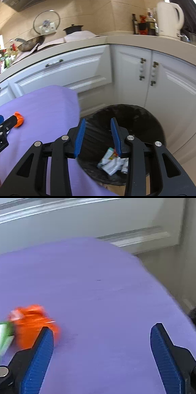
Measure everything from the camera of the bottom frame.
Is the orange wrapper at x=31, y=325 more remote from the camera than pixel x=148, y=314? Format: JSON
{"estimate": false}
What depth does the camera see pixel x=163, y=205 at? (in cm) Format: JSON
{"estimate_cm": 61.4}
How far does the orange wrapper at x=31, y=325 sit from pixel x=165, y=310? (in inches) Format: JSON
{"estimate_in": 5.9}
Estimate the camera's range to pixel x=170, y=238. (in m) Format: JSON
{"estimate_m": 0.721}
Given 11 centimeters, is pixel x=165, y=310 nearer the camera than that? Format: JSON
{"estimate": false}
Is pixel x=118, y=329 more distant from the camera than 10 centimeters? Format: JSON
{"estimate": true}
